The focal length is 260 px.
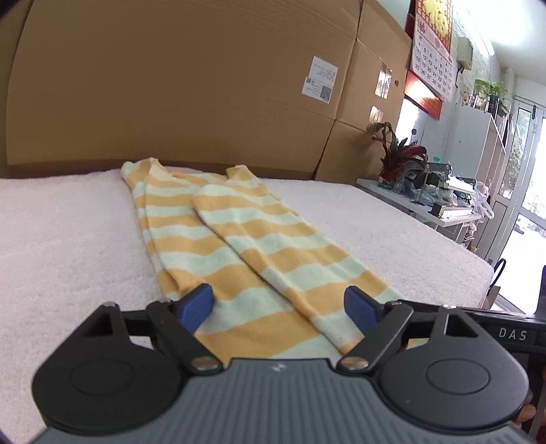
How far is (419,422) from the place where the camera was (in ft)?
0.12

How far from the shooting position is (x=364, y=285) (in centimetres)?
20.6

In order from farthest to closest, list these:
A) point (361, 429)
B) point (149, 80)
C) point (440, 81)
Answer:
point (440, 81) → point (149, 80) → point (361, 429)

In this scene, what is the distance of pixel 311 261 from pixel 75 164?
0.40 metres

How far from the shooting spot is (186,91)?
1.157ft

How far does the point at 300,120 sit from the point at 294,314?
0.44 metres

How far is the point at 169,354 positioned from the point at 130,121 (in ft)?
1.28

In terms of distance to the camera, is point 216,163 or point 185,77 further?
point 216,163

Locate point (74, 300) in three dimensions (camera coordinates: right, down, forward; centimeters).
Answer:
(-13.5, 4.8, 12.1)

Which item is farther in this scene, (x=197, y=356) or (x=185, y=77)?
(x=185, y=77)

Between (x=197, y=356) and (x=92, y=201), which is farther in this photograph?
(x=92, y=201)

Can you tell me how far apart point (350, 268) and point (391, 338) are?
0.15m

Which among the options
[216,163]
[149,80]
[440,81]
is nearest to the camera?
[149,80]

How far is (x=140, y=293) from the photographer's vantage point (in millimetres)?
150

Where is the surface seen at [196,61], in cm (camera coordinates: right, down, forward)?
(-13.6, -26.9, 33.2)

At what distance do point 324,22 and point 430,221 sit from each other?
522mm

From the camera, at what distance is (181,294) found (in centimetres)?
14.4

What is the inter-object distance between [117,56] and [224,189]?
27.9 centimetres

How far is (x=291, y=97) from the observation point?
0.46m

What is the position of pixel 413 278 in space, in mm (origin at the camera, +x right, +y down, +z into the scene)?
(146, 56, 251)

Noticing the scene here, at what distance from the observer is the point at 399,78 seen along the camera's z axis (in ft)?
2.05

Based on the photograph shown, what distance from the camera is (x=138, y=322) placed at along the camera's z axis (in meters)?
0.08

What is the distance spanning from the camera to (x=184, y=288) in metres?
0.15
